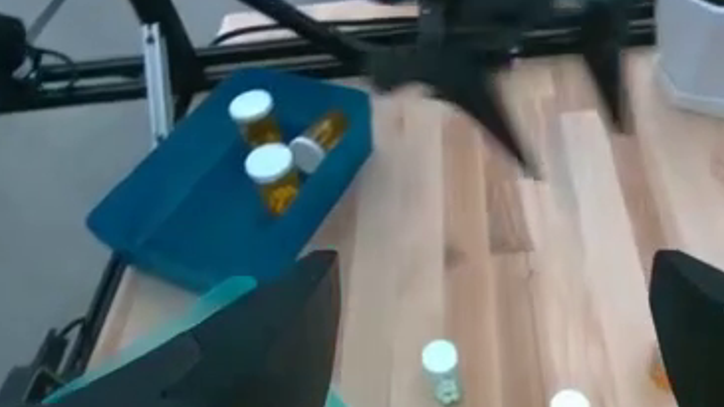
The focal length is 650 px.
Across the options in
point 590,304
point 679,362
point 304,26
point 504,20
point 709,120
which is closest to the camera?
point 679,362

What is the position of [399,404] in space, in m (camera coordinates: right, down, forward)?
(0.032, 0.159, 0.524)

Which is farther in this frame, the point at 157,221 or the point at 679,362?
the point at 157,221

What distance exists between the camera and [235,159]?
0.760 metres

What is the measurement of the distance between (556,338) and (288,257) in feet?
0.853

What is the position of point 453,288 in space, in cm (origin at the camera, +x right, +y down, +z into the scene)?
(8.4, 7.7, 58.5)

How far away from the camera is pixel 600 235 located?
58.8 centimetres

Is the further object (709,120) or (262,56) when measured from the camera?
(262,56)

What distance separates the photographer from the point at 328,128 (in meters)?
0.700

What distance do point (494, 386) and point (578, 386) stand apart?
0.215ft

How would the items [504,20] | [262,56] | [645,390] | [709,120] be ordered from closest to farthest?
1. [504,20]
2. [645,390]
3. [709,120]
4. [262,56]

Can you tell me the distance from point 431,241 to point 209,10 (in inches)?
76.78

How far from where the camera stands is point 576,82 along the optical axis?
734 millimetres

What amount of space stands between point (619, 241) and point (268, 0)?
0.486 meters

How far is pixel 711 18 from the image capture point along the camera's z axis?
22.24 inches

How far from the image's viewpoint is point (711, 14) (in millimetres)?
561

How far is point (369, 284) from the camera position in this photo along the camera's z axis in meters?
0.608

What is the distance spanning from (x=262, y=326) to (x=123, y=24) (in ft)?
9.422

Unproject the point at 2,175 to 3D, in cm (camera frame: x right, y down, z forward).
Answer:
(-118.9, -9.7, 225.8)

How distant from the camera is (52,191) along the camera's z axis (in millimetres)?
2152

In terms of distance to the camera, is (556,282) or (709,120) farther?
(709,120)

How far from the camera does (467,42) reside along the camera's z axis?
329 millimetres

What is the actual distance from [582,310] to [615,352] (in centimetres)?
4.5
